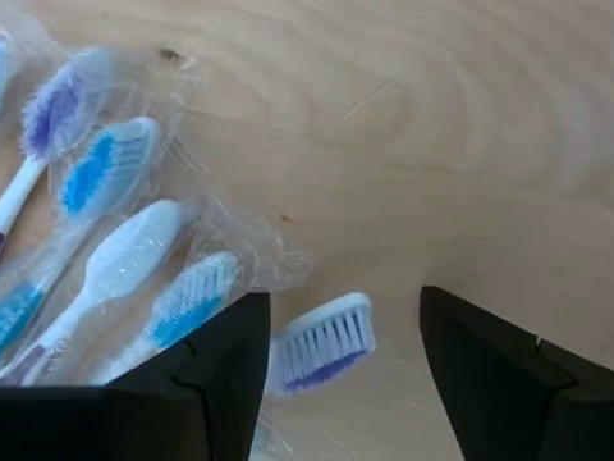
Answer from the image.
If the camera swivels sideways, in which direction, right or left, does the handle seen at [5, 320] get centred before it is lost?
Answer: left
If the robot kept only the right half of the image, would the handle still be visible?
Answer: no
